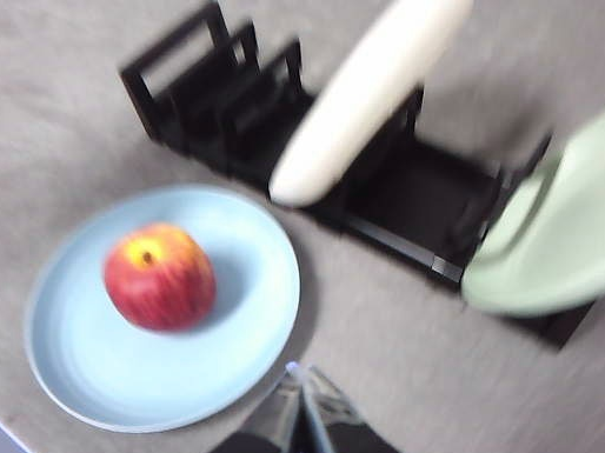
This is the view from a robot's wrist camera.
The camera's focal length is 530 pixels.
If claim one is that the blue plate at (124, 377) is narrower than the apple and claim two is that the blue plate at (124, 377) is wider than the apple, which is mistaken, claim one or claim two?
Answer: claim one
When packing a bag, which of the blue plate at (124, 377) or the apple is the less bulky item to fit in?
Answer: the apple
To retreat from the apple, should a gripper at the image's centre head left or right in the picture?
Answer: right
Drag the apple horizontally toward the nearest side edge of the frame. Which of its sides is at the back, left or right?
Answer: right
